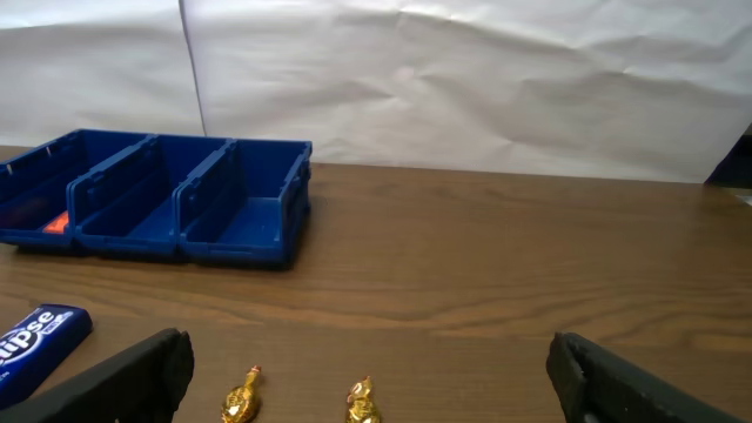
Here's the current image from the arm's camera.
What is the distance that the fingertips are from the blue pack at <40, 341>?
29.0 cm
